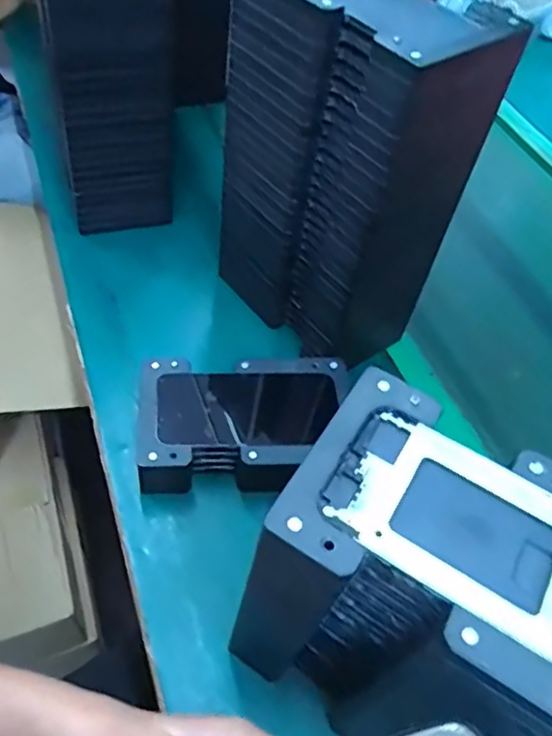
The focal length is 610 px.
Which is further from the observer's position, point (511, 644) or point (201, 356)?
point (201, 356)

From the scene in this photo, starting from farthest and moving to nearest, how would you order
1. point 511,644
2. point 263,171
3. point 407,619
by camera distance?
point 263,171
point 407,619
point 511,644

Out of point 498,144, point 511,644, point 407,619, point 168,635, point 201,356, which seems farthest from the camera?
point 498,144

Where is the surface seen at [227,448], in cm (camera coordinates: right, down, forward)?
(-4.3, 6.9, 51.0)

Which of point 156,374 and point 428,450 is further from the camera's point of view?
point 156,374

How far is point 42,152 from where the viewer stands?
2.775ft

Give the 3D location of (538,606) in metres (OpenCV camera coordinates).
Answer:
(0.110, 0.102, 0.265)

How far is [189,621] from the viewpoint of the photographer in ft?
1.51

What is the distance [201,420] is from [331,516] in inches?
9.89

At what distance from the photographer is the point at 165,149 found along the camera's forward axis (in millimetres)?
664

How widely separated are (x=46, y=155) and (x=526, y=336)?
0.66 meters

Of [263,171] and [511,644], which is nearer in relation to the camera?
[511,644]

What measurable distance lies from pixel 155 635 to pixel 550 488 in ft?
1.00

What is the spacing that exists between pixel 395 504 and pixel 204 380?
0.937 ft

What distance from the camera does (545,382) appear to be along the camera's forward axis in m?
0.66

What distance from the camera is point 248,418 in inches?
21.45

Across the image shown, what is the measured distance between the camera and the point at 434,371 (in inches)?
26.26

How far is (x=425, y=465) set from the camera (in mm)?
300

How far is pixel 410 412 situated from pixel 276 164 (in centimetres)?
28.4

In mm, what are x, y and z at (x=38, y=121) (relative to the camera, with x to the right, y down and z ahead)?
(-335, -344, 830)

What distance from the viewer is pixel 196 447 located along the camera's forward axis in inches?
19.86

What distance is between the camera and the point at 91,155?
25.28 inches

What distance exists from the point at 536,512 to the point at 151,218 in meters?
0.58
